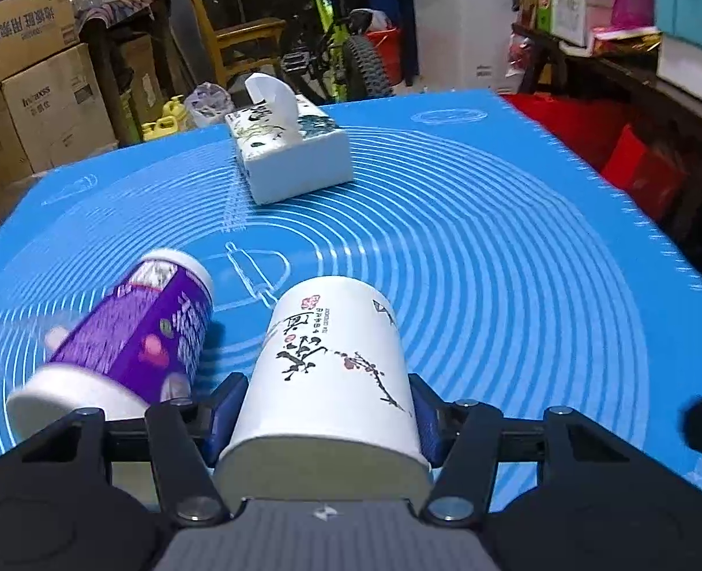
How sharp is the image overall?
Fairly clear, slightly soft
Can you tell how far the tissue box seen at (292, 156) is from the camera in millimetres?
327mm
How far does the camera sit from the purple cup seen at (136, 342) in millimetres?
159mm
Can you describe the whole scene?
Two paper cups, one white and one mostly purple, lie on a blue mat printed with white rings, and a black gripper is in front of them. A tissue box sits toward the back of the mat. Behind it is a cluttered room with cardboard boxes, a wooden chair and a bicycle.
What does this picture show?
A black gripper is at a white paper cup lying on a blue mat, with a purple cup beside it and a tissue box farther back.
